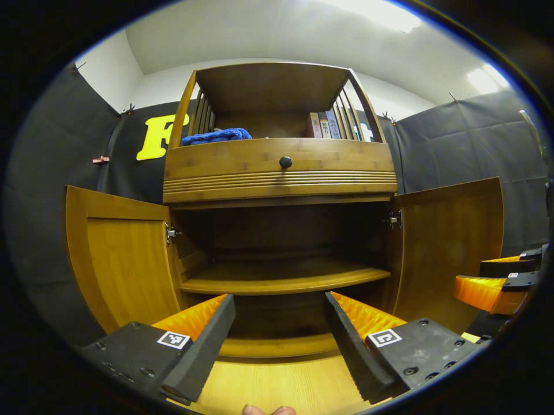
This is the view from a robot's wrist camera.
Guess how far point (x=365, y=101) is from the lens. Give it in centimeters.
About 47.2 centimeters from the camera.
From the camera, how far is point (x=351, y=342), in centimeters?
The camera is 6.7 centimeters from point (x=351, y=342).
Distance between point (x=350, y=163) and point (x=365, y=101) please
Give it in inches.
About 12.6 inches apart.
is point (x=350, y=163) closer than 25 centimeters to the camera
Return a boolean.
false
